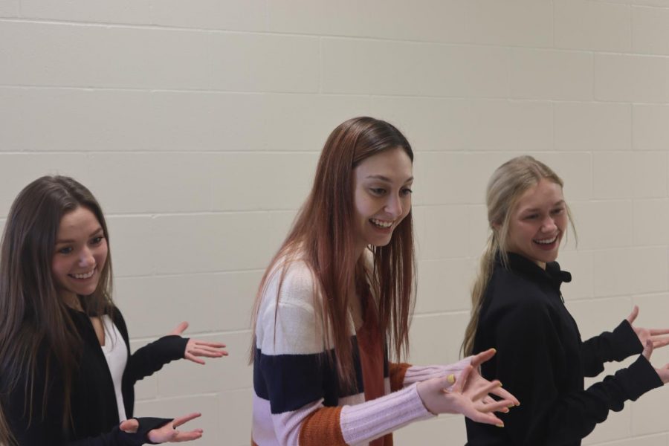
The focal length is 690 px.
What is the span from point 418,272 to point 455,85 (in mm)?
853

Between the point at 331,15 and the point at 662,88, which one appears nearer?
the point at 331,15

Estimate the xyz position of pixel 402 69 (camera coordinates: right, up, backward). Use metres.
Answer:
(0.29, 0.67, -2.97)

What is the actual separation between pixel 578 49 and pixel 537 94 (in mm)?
312

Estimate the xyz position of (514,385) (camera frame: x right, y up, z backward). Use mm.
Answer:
(491, -442, -1867)

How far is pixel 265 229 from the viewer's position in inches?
109

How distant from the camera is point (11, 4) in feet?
7.97

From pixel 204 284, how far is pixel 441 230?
108cm

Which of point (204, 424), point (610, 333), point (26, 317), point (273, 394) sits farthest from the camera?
point (204, 424)

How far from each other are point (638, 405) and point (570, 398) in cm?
181

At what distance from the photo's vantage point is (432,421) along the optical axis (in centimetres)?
308

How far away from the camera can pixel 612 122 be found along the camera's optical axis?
11.0 feet

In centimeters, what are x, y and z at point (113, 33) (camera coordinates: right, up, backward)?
(-82, 70, -254)

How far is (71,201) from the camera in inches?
71.6

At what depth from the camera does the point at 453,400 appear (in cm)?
142

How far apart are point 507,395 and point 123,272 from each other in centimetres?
159

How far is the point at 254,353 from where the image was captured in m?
1.63

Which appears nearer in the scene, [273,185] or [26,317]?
[26,317]

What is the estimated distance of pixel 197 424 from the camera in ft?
8.88

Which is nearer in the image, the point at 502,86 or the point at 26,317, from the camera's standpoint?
the point at 26,317

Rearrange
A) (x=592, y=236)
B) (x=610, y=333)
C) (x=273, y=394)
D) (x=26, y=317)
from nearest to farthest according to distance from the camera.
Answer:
(x=273, y=394) < (x=26, y=317) < (x=610, y=333) < (x=592, y=236)

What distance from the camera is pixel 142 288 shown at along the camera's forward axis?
2625mm

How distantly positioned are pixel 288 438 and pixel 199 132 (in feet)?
5.02
